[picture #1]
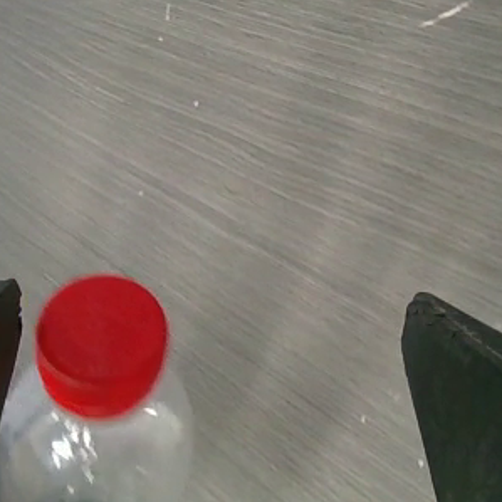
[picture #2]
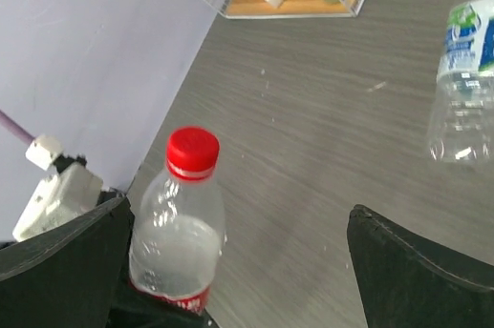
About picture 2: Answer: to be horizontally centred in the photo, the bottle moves left.
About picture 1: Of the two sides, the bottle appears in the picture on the left.
